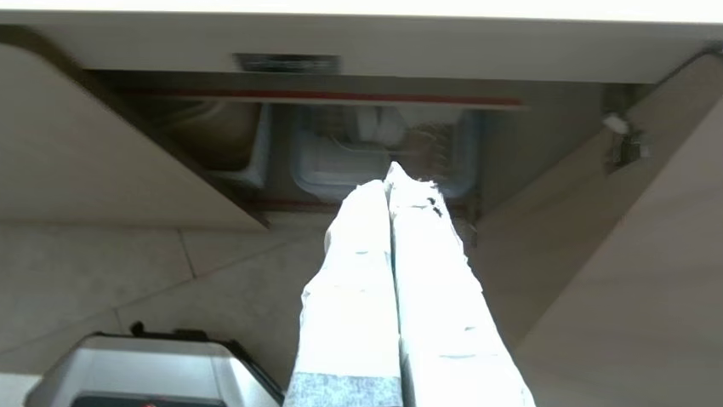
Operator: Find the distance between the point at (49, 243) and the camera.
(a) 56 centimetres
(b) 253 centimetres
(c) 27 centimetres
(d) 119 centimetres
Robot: (d)
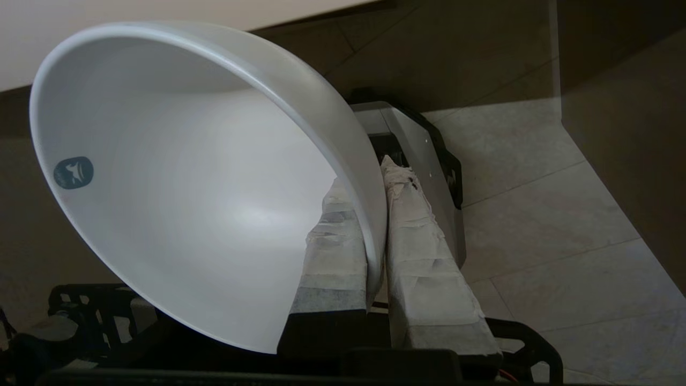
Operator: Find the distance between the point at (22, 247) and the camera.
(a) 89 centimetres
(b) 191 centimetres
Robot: (a)
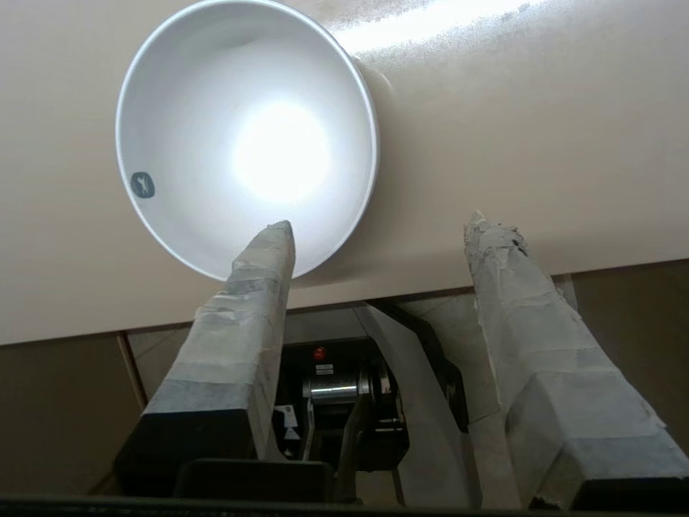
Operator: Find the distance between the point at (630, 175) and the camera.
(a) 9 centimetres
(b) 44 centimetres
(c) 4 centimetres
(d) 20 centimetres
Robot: (d)
